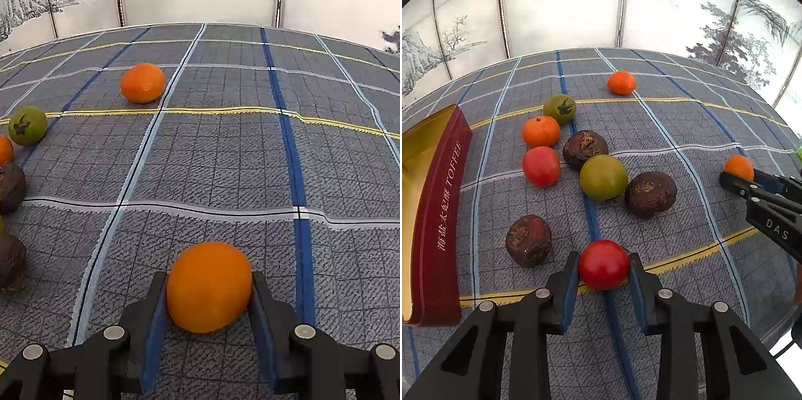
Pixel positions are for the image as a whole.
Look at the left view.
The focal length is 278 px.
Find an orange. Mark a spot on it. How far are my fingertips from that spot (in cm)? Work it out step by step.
Where the fingertips would meet: pixel (210, 286), depth: about 12.9 cm
Orange: pixel (209, 287), depth: about 9.9 cm
Forward = object depth - fingertip depth = 9.9 - 12.9 = -3.0 cm
Right of the fingertips: about 0.0 cm
Down from the fingertips: about -0.8 cm
Distance = sqrt(forward^2 + right^2 + down^2) = sqrt((-3.0)^2 + 0.0^2 + (-0.8)^2) = 3.1 cm
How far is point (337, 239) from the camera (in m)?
0.14
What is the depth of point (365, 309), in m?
0.12
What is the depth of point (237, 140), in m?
0.20
